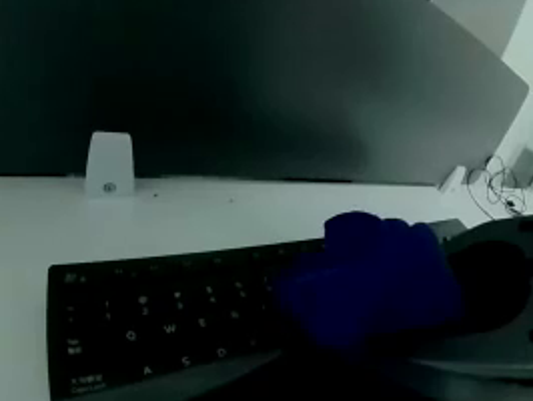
Would the blue cloth at column 381, row 277 make it through a 0.13 m-wide passage? Write 1 for yes and 0 for no.
Answer: 1
distance from camera to the blue cloth at column 381, row 277 (m)?
Answer: 0.131
